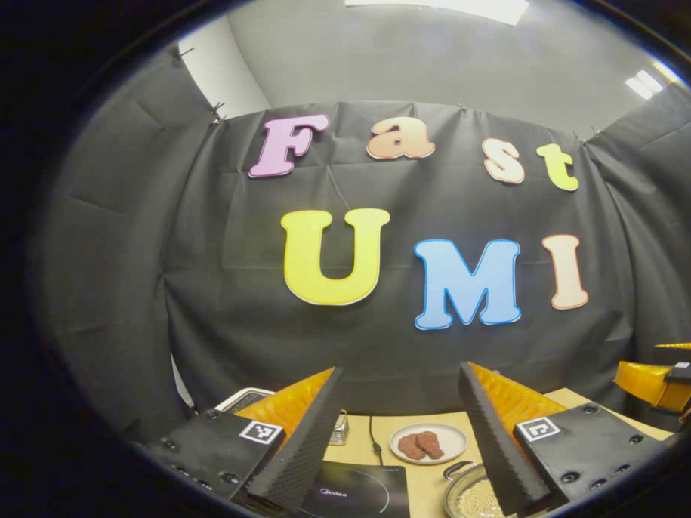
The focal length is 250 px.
<question>What's the camera's distance to pixel [215, 149]?
A: 35.1in
B: 16.9in</question>
<answer>A: 35.1in</answer>
<question>What's the depth to pixel [222, 291]?
A: 45.8in
B: 28.7in</question>
<answer>B: 28.7in</answer>
<question>How far would I have to move to get from pixel [300, 195] to pixel [550, 345] in a straight line?
A: 66.5in
B: 40.4in</question>
<answer>B: 40.4in</answer>
